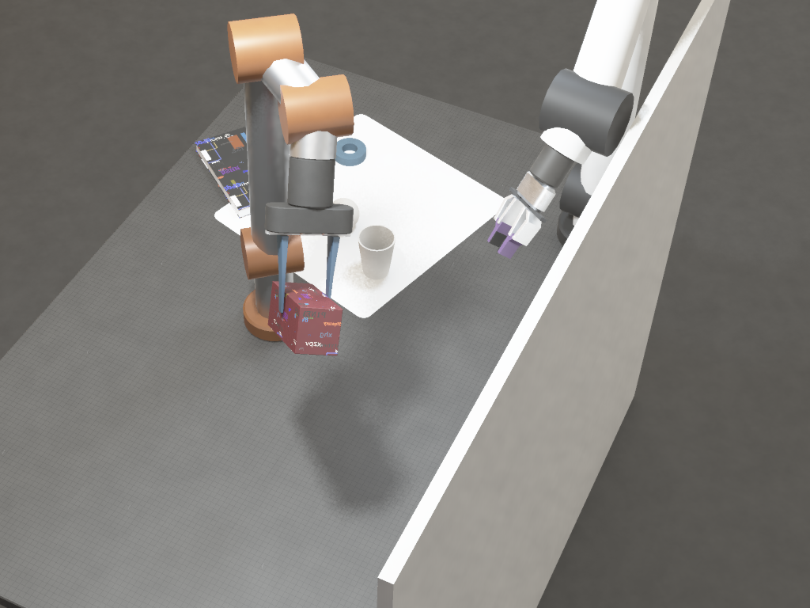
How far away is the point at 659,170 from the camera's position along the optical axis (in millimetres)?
2430

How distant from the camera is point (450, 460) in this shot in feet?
5.50

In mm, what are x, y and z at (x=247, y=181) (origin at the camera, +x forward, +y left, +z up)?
(2773, 318, 247)

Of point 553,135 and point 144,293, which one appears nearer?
point 553,135

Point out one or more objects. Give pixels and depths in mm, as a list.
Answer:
- box [305, 319]: 2007 mm

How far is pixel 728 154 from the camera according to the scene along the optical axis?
13.176 feet

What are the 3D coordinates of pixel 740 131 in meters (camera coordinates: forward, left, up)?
(4.088, -0.999, 0.512)

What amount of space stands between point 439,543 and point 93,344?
3.317 feet

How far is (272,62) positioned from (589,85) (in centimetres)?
48.8

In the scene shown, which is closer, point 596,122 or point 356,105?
point 596,122

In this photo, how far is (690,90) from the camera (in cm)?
244.9

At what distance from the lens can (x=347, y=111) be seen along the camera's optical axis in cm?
200.5

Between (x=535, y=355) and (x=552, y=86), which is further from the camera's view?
(x=552, y=86)

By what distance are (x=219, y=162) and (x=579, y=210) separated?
74.3 cm

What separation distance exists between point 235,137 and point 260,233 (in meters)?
0.58

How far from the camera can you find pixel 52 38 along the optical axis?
14.091 ft

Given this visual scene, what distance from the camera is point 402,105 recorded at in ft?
9.79

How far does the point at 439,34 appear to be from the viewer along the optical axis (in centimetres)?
436.9
